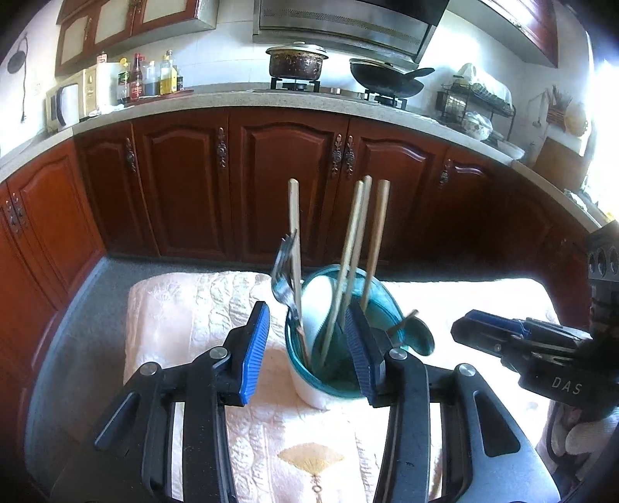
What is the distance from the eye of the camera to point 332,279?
0.23 meters

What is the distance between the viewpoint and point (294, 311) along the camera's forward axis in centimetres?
19.7

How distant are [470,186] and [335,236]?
0.65 metres

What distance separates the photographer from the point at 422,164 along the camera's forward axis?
78.1 centimetres

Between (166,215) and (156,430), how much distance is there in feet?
3.36

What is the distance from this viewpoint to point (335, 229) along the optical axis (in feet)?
3.18

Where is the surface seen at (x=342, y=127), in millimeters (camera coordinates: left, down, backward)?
(-120, -416, -704)

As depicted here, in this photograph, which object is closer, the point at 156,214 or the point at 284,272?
the point at 284,272

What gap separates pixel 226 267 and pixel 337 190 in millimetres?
627

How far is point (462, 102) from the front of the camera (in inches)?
35.27

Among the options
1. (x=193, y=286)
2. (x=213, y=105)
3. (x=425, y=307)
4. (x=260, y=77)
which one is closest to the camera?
(x=193, y=286)

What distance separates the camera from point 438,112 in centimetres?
108.8

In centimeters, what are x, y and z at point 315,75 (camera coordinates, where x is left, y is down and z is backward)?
(-3.5, -70.9, -75.7)

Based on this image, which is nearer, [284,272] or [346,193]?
[284,272]

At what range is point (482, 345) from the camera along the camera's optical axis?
0.11 meters

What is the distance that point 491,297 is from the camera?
353mm

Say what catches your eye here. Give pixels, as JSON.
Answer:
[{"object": "teal cup", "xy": [333, 372]}]

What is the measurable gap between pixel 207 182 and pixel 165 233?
348mm
